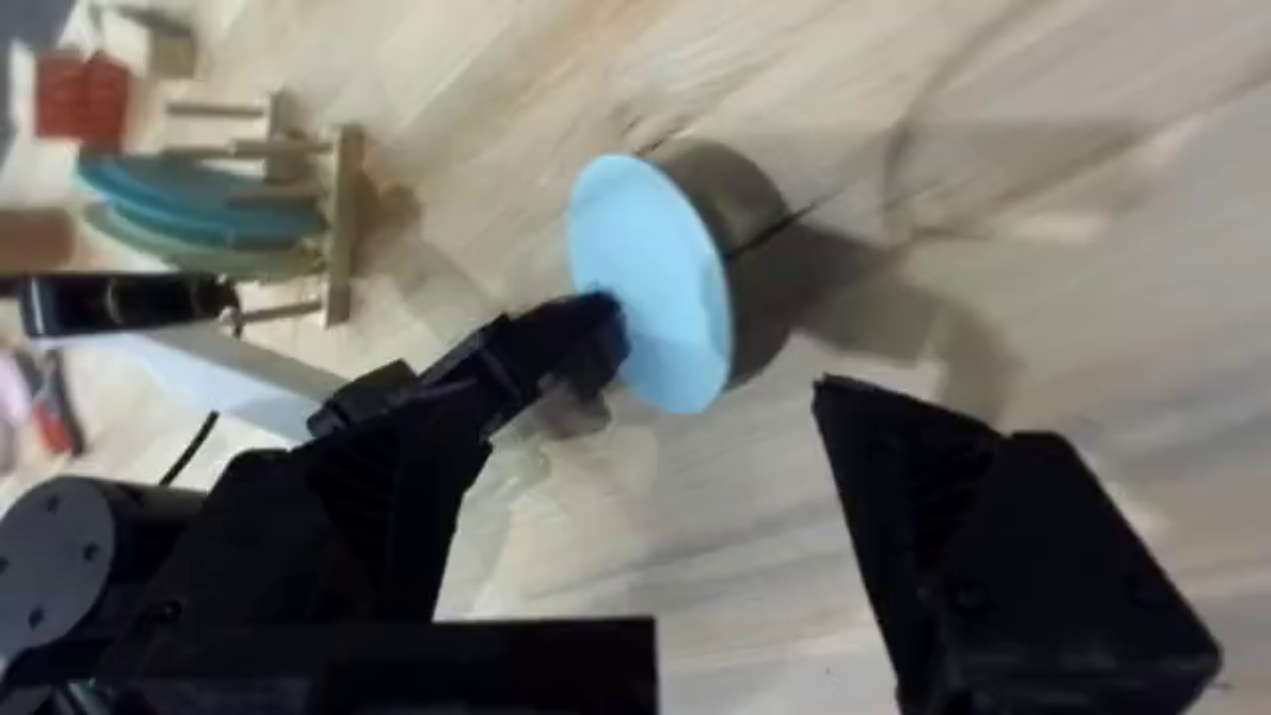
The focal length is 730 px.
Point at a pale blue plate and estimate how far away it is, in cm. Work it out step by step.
Pixel: (646, 259)
Edge pixels: (594, 161), (712, 402)
Span in pixels = sqrt((712 - 594)**2 + (402 - 161)**2) = 268 px
Actual span ~ 11.3 cm
Distance from the camera = focal length * actual span / span in pixels = 730 * 11.3 / 268 = 30.8 cm
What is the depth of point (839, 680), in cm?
32.8
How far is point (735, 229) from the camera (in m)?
0.311
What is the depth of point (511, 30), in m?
0.352
